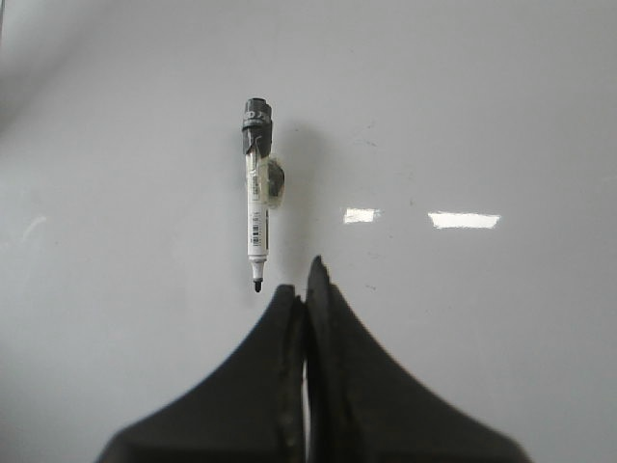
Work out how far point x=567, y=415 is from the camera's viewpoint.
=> around 0.336 metres
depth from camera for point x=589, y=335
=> around 0.341 metres
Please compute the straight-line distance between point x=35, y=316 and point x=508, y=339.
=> around 0.345 metres
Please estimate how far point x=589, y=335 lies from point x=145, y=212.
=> around 0.335 metres
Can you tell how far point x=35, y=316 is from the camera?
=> around 0.350 metres
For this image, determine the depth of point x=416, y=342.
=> around 0.343 metres
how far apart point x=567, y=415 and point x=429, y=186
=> around 0.187 metres
